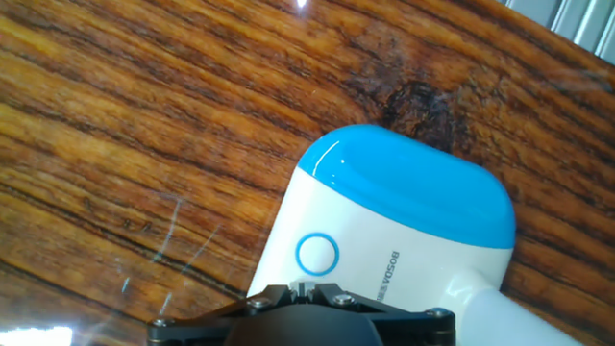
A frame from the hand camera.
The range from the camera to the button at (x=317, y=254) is 26 centimetres.
